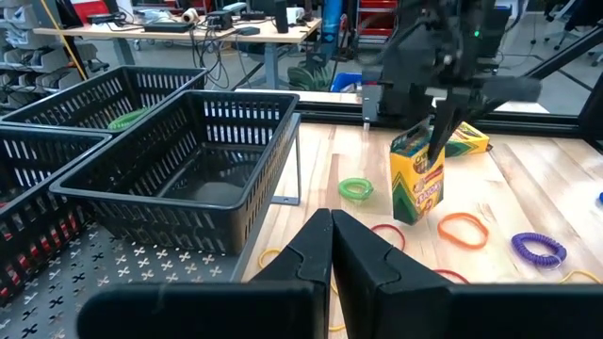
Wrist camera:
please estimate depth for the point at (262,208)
About 23.2 cm.
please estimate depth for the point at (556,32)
About 356.2 cm.
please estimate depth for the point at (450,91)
About 30.2 cm.
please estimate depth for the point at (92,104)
About 31.3 cm.
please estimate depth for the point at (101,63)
About 249.2 cm.
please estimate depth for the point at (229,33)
About 176.4 cm.
